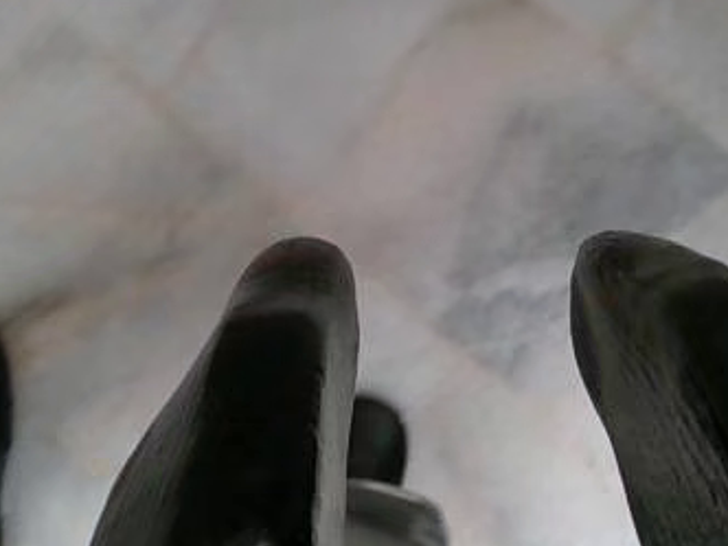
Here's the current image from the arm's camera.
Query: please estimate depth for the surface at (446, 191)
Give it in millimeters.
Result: 681 mm.
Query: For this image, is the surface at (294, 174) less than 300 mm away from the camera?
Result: No.
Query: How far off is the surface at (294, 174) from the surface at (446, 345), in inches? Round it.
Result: 7 in.
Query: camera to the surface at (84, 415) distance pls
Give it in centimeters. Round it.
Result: 67 cm.
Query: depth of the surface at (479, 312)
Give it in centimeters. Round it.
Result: 67 cm.
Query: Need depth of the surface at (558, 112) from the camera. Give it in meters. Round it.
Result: 0.68 m.
